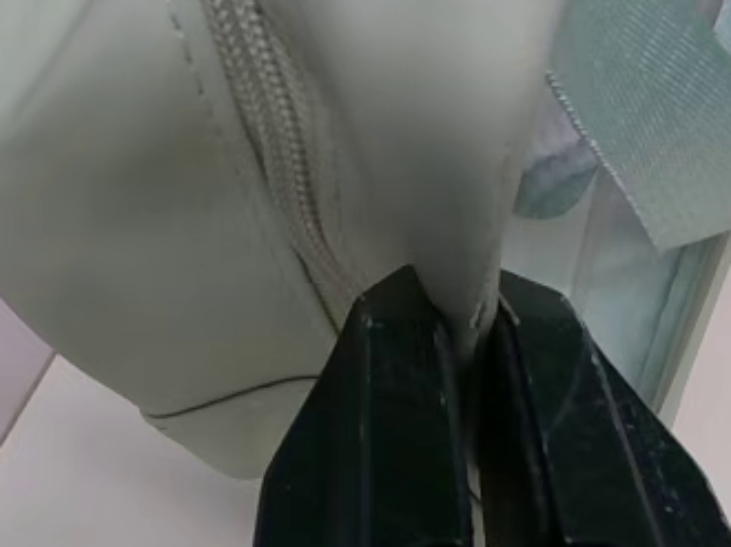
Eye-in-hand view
Tell me how far into the scene the spot at pixel (x=118, y=266) sits, measured from the camera. Give it in centimeters. Format: JSON
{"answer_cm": 11.4}

Distance of the spot at pixel (x=255, y=257) from camera < 6 centimeters? Format: JSON
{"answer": false}

Estimate the distance from the camera to the spot at pixel (x=213, y=45). Give it in centimeters. Format: JSON
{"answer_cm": 8.8}

what's the real distance the spot at pixel (x=384, y=364) to the spot at pixel (x=271, y=7)
Give it in centimeters. Format: JSON
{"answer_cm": 3.7}

What's the camera's distance to the spot at pixel (x=271, y=7)? Give it in centimeters. Format: JSON
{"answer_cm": 8.4}

For this image, determine the depth of the spot at pixel (x=384, y=364). Give it in centimeters. Format: JSON
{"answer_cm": 7.3}

Depth to the spot at pixel (x=455, y=145), please. Give it in centimeters. Format: JSON
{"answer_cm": 7.4}

